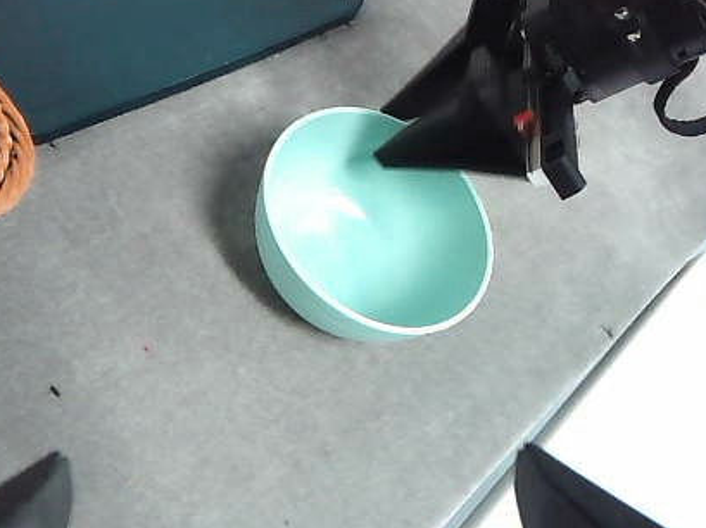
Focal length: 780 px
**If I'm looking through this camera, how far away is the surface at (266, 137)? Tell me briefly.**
Looks like 43.1 cm.

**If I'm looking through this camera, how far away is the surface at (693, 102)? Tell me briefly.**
Looks like 64.6 cm.

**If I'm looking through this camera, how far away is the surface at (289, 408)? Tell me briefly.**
Looks like 36.2 cm.

